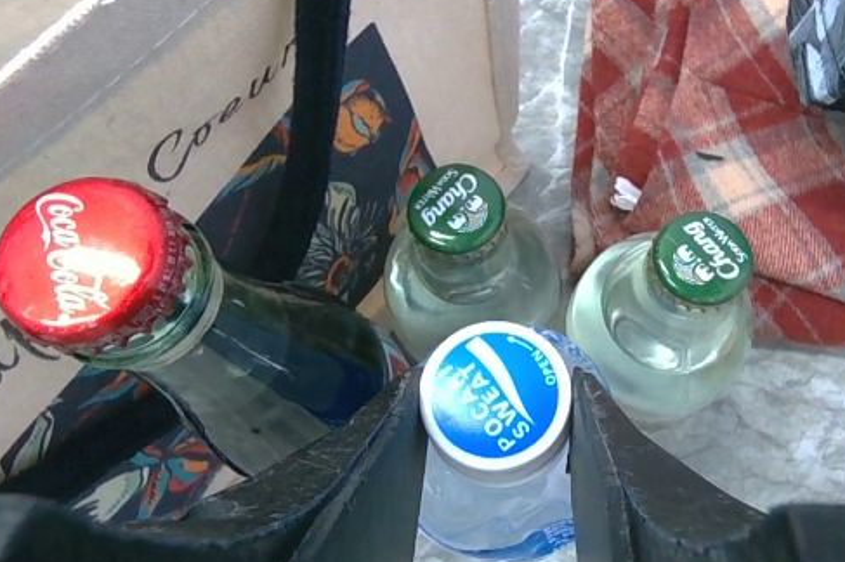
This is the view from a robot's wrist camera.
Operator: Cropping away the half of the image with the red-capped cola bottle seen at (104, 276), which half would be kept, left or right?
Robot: right
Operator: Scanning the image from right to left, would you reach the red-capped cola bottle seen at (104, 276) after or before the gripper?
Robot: after
